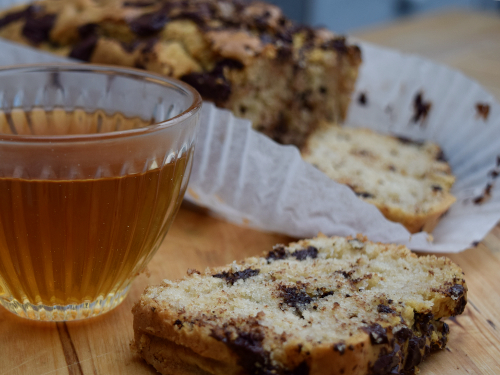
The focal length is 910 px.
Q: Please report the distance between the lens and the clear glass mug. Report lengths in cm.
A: 27.1 cm
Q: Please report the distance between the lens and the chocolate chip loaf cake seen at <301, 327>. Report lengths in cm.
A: 27.4 cm
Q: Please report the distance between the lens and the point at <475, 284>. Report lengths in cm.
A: 34.3 cm
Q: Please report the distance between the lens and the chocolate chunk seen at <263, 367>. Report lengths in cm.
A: 26.3 cm
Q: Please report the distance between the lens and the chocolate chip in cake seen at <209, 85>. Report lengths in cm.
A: 40.0 cm
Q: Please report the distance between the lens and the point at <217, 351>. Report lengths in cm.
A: 26.9 cm
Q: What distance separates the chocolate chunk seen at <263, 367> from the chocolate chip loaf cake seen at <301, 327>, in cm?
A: 2.0 cm
